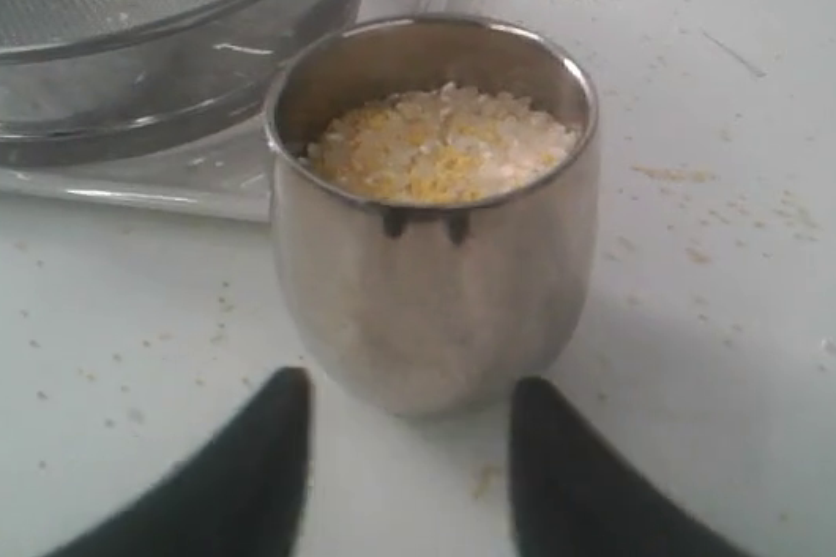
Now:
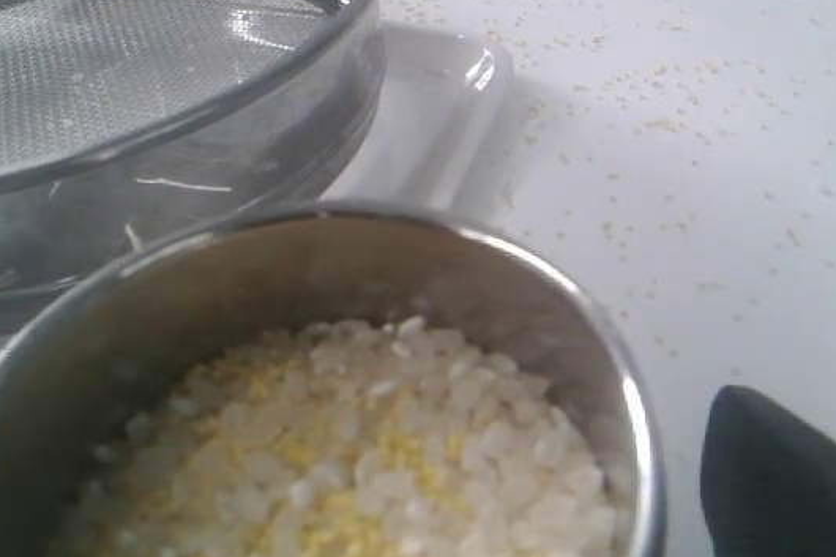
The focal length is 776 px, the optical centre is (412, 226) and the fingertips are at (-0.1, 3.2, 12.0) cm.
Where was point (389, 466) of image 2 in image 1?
[463, 136]
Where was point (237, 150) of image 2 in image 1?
[281, 19]
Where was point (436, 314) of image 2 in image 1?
[459, 81]
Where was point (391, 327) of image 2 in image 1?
[436, 91]
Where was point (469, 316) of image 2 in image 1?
[478, 78]
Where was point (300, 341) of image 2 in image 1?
[386, 103]
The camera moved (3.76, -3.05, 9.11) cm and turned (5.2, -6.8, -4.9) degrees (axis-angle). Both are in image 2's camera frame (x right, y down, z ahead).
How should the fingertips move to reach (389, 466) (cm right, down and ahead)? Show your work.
In image 1: (463, 136)
Lens distortion: small
Without the rotation = (463, 136) rotated by (-5.2, 6.8, 4.9) degrees = (561, 215)
Parallax in y = 215 - 466 = -251 px
Pixels from centre = 215 - 226 = -11 px
Depth = (focal length * move down - pixels from centre * move ahead) / parallax = (776 * (-3.05) - (-11) * 9.11) / (-251) = (-2366.8 - (-100.21)) / (-251) = -2266.59 / (-251) = 9.0 cm
Right of the camera = (x - centre x) * depth / focal length = (389 - 412) * 9.0 / 776 = -0.3 cm
Down from the camera = (y - centre y) * depth / focal length = (466 - 226) * 9.0 / 776 = 2.8 cm
Offset = (right, down, depth) - fingertips = (-0.3, 2.8, 9.0) - (-0.1, 3.2, 12.0) = (-0.2, -0.4, -3.0) cm
Between the fingers? maybe
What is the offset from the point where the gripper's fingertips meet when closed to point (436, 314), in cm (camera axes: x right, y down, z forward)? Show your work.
In image 1: (459, 81)
Lens distortion: small
Without the rotation = (459, 81) rotated by (-5.2, 6.8, 4.9) degrees = (561, 160)
Parallax in y = 160 - 314 = -154 px
Pixels from centre = 160 - 226 = -66 px
Depth = (focal length * move down - pixels from centre * move ahead) / parallax = (776 * (-3.05) - (-66) * 9.11) / (-154) = (-2366.8 - (-601.26)) / (-154) = -1765.54 / (-154) = 11.5 cm
Right of the camera = (x - centre x) * depth / focal length = (436 - 412) * 11.5 / 776 = 0.4 cm
Down from the camera = (y - centre y) * depth / focal length = (314 - 226) * 11.5 / 776 = 1.3 cm
Offset = (right, down, depth) - fingertips = (0.4, 1.3, 11.5) - (-0.1, 3.2, 12.0) = (0.5, -1.9, -0.5) cm
Between the fingers? no
